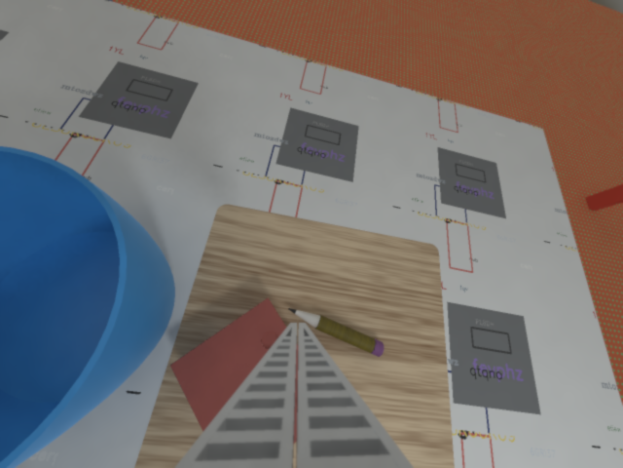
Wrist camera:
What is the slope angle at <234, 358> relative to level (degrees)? 0
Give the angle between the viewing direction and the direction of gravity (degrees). 21
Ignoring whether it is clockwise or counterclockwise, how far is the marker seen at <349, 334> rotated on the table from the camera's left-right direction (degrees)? 22
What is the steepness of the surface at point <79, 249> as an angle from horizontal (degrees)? 0
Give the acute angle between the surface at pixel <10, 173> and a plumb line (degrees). 3
